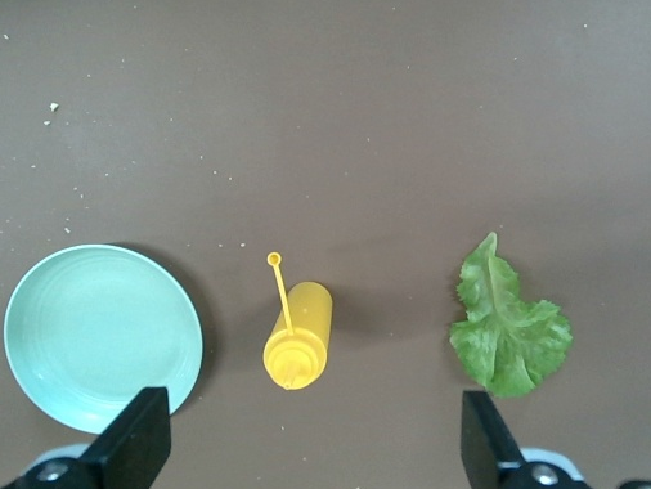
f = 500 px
Question: Point to the lettuce, then give the depth in mm.
Answer: x=503, y=327, 495 mm

